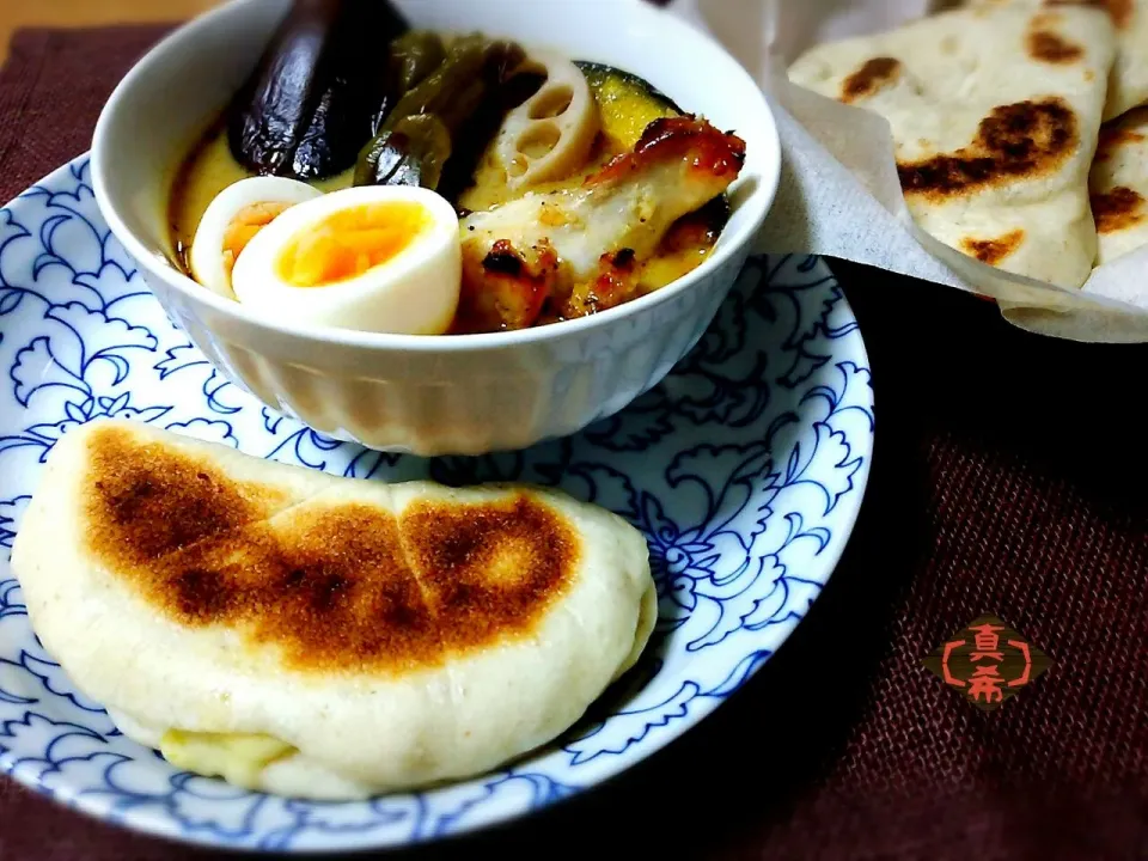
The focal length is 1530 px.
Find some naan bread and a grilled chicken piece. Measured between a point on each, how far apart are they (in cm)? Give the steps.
Naan bread: pixel (323, 611), depth ≈ 32.7 cm
Grilled chicken piece: pixel (591, 229), depth ≈ 36.9 cm
Offset in the image plane ≈ 10.4 cm
Depth offset = 36.9 - 32.7 = 4.2 cm
Distance = √(offset in the image plane² + depth offset²) = √(10.4² + 4.2²) = 11.2 cm
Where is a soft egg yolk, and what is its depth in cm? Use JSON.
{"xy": [352, 243], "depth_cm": 36.4}
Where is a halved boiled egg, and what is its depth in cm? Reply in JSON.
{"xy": [359, 262], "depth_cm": 36.0}
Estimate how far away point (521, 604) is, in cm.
33.2
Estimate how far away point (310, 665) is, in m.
0.318
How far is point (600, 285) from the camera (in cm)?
36.5
